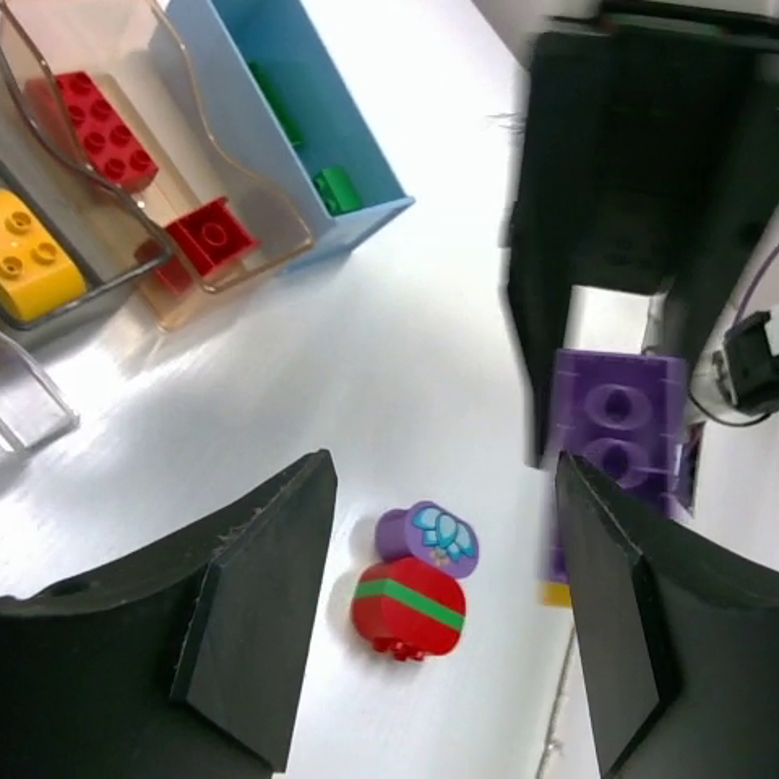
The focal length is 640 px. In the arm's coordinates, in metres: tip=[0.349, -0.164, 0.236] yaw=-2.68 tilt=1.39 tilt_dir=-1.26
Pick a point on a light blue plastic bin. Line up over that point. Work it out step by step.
Light blue plastic bin: pixel (232, 114)
Where the gripper would land: (156, 596)
Offset right in the image ≈ -0.029 m (as if seen from straight overhead; perspective puts the point's pixel right of the landing spot)
Offset up in the image ≈ 0.254 m
Image right, in the arm's axes = (cos(yaw), sin(yaw)) = (cos(-2.68), sin(-2.68)) = (-0.895, -0.445)
Image up, in the arm's axes = (-sin(yaw), cos(yaw)) = (0.445, -0.895)
Move = offset right × image right + offset up × image up = -0.029 × (-0.895, -0.445) + 0.254 × (0.445, -0.895) = (0.139, -0.214) m
New position = tip + move = (0.349, -0.164) + (0.139, -0.214) = (0.488, -0.378) m
Length of the move = √(0.139² + (-0.214)²) = 0.255 m
Lined up to begin with (within 0.02 m)? 0.255 ≥ 0.02, so no
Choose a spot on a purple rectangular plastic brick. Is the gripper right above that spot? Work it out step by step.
Purple rectangular plastic brick: pixel (619, 404)
Where the gripper would land: (156, 596)
Offset right in the image ≈ 0.047 m
Offset up in the image ≈ 0.023 m
Image right, in the arm's axes = (cos(yaw), sin(yaw)) = (cos(-2.68), sin(-2.68)) = (-0.895, -0.445)
Image up, in the arm's axes = (-sin(yaw), cos(yaw)) = (0.445, -0.895)
Move = offset right × image right + offset up × image up = 0.047 × (-0.895, -0.445) + 0.023 × (0.445, -0.895) = (-0.032, -0.041) m
New position = tip + move = (0.349, -0.164) + (-0.032, -0.041) = (0.317, -0.205) m
Length of the move = √((-0.032)² + (-0.041)²) = 0.052 m
Lined up (within 0.02 m)? 0.052 ≥ 0.02, so no
